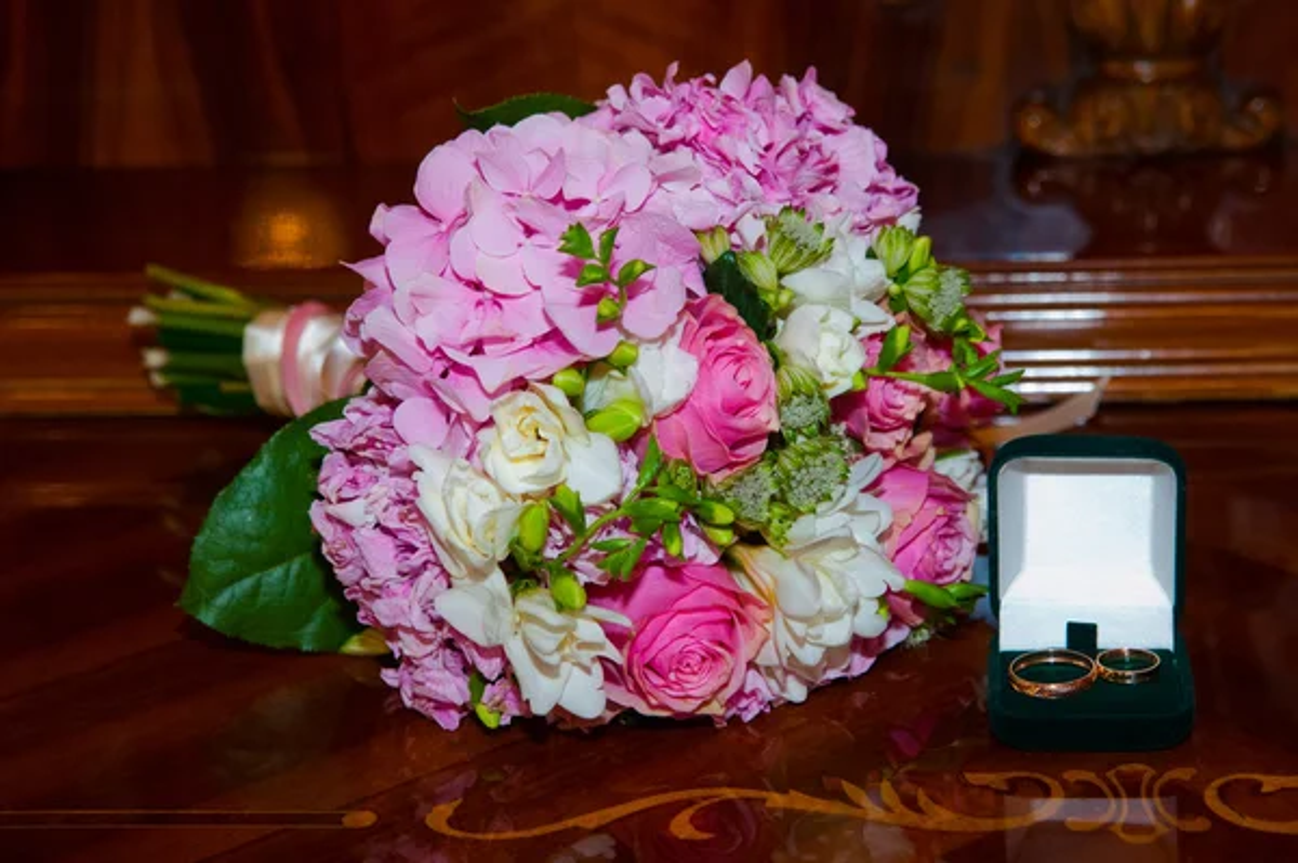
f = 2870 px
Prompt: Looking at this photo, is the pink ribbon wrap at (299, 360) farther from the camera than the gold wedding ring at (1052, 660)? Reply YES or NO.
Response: YES.

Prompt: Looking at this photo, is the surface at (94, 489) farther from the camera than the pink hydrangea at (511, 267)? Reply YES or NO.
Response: YES.

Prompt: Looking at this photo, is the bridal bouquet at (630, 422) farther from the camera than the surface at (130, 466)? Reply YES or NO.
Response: NO.

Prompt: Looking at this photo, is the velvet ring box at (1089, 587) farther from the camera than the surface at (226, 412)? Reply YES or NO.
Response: NO.

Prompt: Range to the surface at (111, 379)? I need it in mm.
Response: Maybe 999 millimetres.

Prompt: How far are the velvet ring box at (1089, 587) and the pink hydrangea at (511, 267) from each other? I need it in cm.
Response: approx 18.4 centimetres

